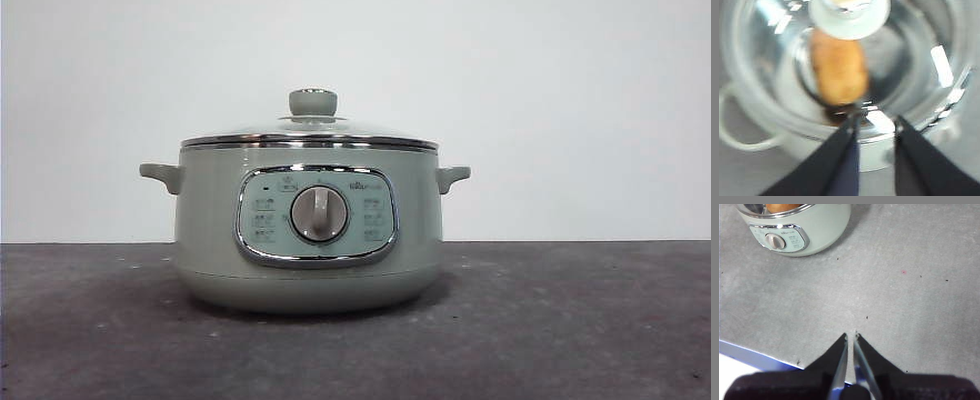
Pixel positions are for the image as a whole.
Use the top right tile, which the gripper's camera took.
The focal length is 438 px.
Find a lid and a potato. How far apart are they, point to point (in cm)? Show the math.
Lid: pixel (849, 17), depth ~ 37.2 cm
Potato: pixel (839, 69), depth ~ 44.0 cm
Difference in the image plane ~ 5.0 cm
Depth difference = 44.0 - 37.2 = 6.8 cm
Distance = sqrt(difference in the image plane**2 + depth difference**2) = sqrt(5.0**2 + 6.8**2) = 8.4 cm
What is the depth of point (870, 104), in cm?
51.2
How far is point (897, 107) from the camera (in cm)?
50.6
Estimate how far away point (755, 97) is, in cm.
39.0
